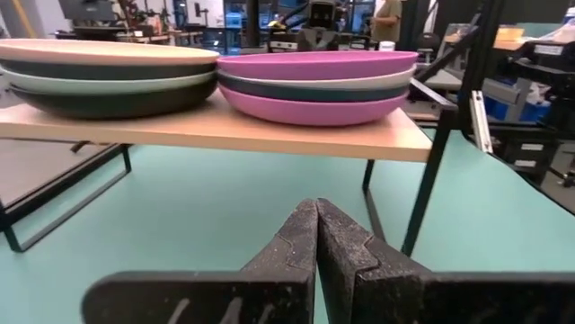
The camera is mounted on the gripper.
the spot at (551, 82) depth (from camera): 0.679 m
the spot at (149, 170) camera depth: 0.495 m
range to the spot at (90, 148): 0.515 m
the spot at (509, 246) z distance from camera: 0.332 m
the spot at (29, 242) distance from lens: 0.327 m
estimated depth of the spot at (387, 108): 0.245 m
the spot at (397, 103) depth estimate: 0.250 m
